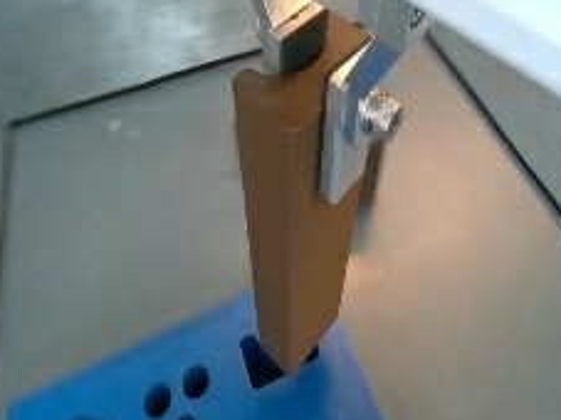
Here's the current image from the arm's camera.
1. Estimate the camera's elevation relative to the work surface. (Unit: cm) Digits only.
30.7
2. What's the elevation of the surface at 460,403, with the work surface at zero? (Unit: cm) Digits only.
0.0
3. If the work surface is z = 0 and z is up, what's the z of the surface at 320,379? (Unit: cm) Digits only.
5.0
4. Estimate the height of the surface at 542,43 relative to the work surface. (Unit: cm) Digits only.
27.0
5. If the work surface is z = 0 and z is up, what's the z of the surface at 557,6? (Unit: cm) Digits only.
27.3
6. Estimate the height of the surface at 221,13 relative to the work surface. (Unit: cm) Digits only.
3.8
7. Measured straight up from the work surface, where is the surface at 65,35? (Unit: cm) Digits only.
5.6
